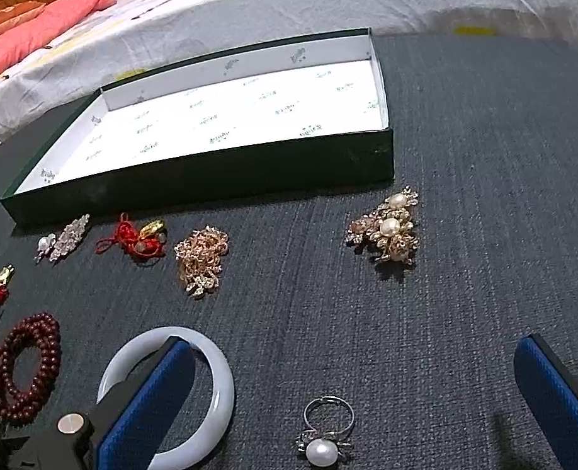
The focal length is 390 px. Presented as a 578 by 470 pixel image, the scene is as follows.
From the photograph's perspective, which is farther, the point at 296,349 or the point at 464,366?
the point at 296,349

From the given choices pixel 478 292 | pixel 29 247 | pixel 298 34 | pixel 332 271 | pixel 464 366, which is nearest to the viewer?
pixel 464 366

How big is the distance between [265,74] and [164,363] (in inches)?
13.79

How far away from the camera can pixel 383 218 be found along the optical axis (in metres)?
0.185

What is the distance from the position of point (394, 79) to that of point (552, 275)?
0.827 ft

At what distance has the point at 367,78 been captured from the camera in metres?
0.330

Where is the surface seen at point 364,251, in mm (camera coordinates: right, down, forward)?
(37, 8, 191)

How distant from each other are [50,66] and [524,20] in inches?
34.69

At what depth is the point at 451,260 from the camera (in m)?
0.174

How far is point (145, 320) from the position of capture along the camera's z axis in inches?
7.56

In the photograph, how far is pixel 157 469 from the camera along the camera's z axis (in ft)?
0.416

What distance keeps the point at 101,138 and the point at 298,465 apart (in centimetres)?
37.6

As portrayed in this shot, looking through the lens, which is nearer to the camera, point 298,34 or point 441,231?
point 441,231

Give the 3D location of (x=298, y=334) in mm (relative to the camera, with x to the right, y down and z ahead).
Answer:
(3, 43, 166)

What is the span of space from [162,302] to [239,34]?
0.492 metres

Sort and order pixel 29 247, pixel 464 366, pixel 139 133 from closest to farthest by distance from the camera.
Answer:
pixel 464 366 < pixel 29 247 < pixel 139 133

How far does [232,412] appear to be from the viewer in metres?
0.146

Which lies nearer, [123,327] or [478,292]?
[478,292]

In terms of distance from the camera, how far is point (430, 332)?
0.496 feet

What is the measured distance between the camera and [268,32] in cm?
53.7

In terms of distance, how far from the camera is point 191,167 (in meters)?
0.229

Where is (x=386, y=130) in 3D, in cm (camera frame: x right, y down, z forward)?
(5.2, -5.7, 19.9)

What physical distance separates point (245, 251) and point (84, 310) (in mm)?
107
